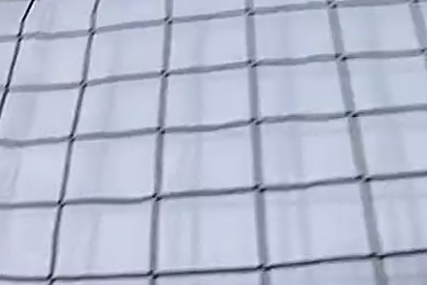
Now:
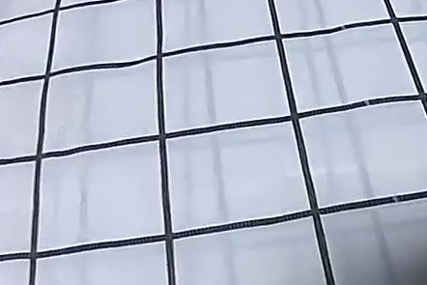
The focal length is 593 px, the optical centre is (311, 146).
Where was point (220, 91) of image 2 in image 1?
[205, 237]
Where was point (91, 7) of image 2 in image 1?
[102, 139]
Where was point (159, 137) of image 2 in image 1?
[151, 275]
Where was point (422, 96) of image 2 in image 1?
[378, 256]
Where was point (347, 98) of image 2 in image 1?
[311, 254]
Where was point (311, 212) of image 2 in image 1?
out of view
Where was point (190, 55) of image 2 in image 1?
[183, 200]
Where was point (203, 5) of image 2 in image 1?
[199, 148]
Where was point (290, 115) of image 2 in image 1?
[261, 266]
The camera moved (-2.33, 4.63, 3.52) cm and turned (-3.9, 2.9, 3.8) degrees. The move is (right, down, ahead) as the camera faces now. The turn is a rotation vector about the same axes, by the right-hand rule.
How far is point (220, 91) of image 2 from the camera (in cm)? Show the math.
Same point in image 1: (205, 237)
Lens distortion: small
Without the rotation = (205, 237) rotated by (3.9, -2.9, -3.8) degrees = (180, 205)
Shift in y = 205 - 91 = 114 px
Pixels from centre = 205 - 146 = 59 px
Depth = (focal length × move down - pixels from centre × move ahead) / shift = (593 × 4.63 - 59 × 3.52) / 114 = (2745.59 - 207.68) / 114 = 2537.91 / 114 = 22.3 cm
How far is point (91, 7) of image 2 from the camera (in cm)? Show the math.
Same point in image 1: (102, 139)
Lens distortion: too large to triangulate
Estimated depth ≈ 24.4 cm
